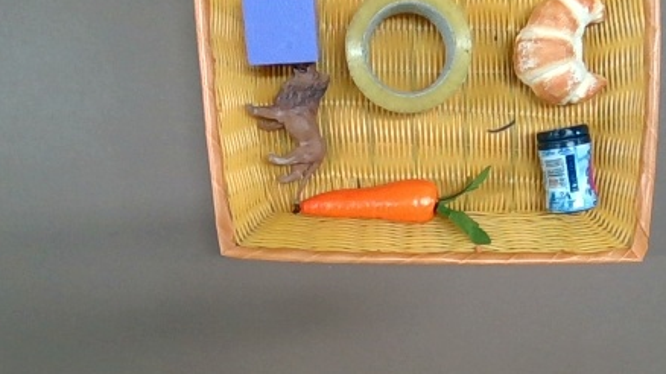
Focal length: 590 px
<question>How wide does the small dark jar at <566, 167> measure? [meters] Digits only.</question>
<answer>0.047</answer>
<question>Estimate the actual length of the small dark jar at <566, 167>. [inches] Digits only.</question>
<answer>3.1</answer>
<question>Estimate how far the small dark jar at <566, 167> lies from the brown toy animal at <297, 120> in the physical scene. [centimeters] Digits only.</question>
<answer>24.8</answer>
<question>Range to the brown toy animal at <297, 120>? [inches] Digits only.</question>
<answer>21.2</answer>
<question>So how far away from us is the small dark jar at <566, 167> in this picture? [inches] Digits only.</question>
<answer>20.9</answer>
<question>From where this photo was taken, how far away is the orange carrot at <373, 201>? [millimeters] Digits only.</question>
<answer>555</answer>
